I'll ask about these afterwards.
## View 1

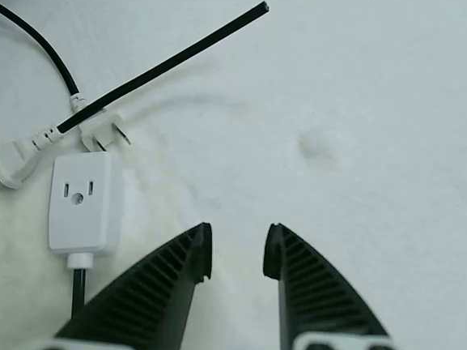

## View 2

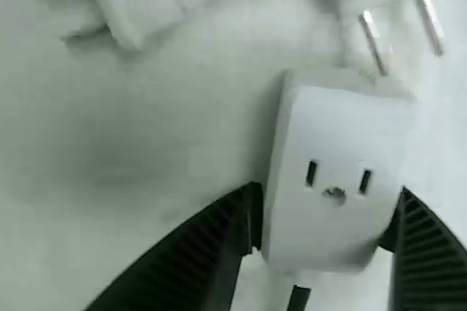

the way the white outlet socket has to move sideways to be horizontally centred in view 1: right.
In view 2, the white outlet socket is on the right.
